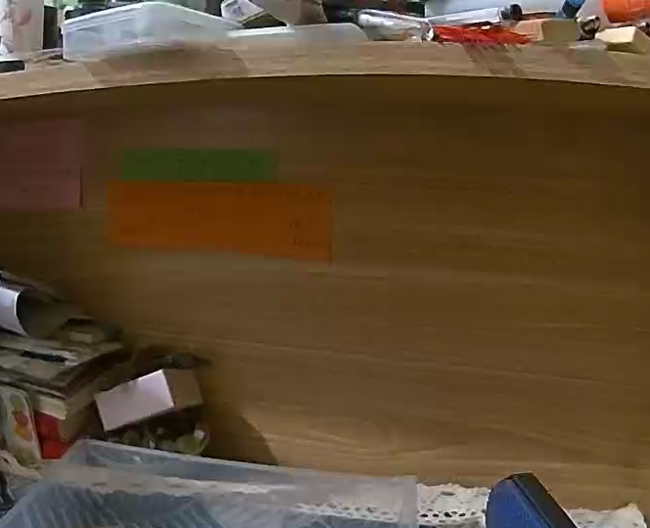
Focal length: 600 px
Which one's nearer, the spot at pixel (266, 266) or the spot at pixel (185, 22)?
=> The spot at pixel (185, 22).
Is the spot at pixel (81, 12) nearer to the camera than the spot at pixel (162, 517), or the other way round?
=> The spot at pixel (81, 12).
what's the real distance the spot at pixel (81, 12) to the spot at pixel (119, 316)
Give it in cm. Round it. Write numbers in words.
=> Thirty centimetres.
Which is the far one, the spot at pixel (119, 316) or the spot at pixel (543, 53)?
=> The spot at pixel (119, 316).
Estimate how far from the lens the spot at pixel (320, 96) is. Give it in cm. Round it. Write numbers in words.
=> Thirty-eight centimetres.
How far is the spot at pixel (266, 266) away from the spot at pixel (162, 517)? Give it in cm. Round it. Write numbers in words.
=> Twenty-three centimetres.
How much is the distance from the spot at pixel (543, 53) to the spot at pixel (320, 96)? Give it in cm. Round it. Write numbers in words.
=> Eighteen centimetres.
